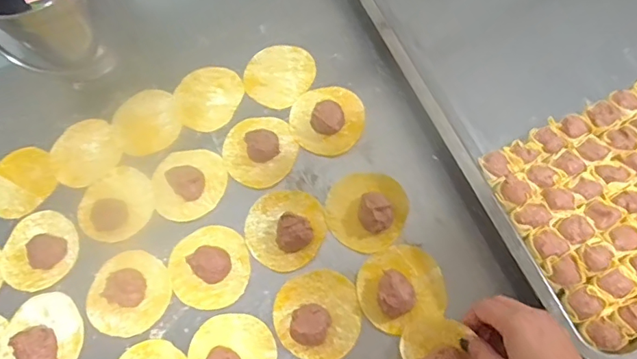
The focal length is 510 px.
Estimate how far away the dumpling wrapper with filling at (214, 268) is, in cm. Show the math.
Edges: (209, 225), (209, 310)
Real size ≈ 8.3 cm
Apparent size = 310 - 225 = 85 px
Distance from the camera = focal length · real size / apparent size = 510 · 8.3 / 85 = 49.8 cm
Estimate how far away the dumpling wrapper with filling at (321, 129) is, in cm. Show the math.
Edges: (288, 121), (365, 121)
Real size ≈ 8.3 cm
Apparent size = 365 - 288 = 77 px
Distance from the camera = focal length · real size / apparent size = 510 · 8.3 / 77 = 55.0 cm
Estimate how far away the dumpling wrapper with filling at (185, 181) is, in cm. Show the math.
Edges: (151, 179), (228, 179)
Real size ≈ 8.1 cm
Apparent size = 228 - 151 = 77 px
Distance from the camera = focal length · real size / apparent size = 510 · 8.1 / 77 = 53.6 cm
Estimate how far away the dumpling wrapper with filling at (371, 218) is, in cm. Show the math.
Edges: (324, 212), (409, 212)
Real size ≈ 8.3 cm
Apparent size = 409 - 324 = 85 px
Distance from the camera = focal length · real size / apparent size = 510 · 8.3 / 85 = 49.8 cm
